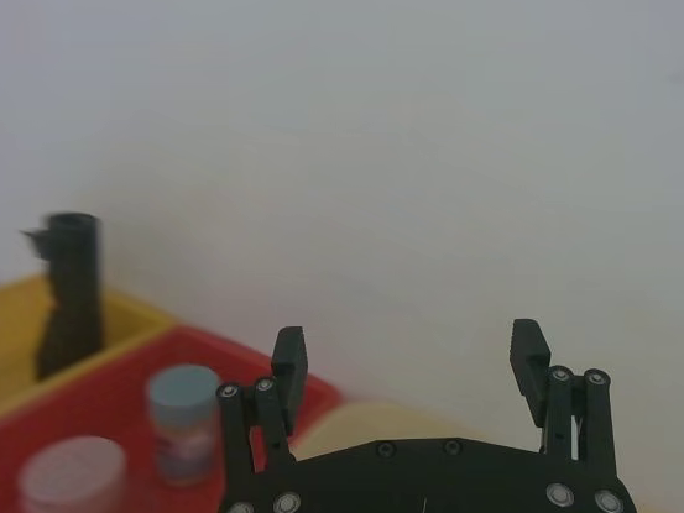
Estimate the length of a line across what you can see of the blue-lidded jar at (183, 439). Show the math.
Real span ≈ 8.8 cm
Edge pixels: (183, 365), (183, 485)
Span in pixels = 485 - 365 = 120 px
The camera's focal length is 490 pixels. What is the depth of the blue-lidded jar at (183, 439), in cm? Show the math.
Depth = focal length × real span / span in pixels = 490 × 8.8 / 120 = 35.9 cm
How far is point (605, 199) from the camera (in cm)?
25.9
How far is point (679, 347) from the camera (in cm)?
27.2
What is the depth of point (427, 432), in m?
0.36
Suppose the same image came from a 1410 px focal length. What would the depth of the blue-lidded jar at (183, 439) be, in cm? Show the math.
Depth = focal length × real span / span in pixels = 1410 × 8.8 / 120 = 103.4 cm
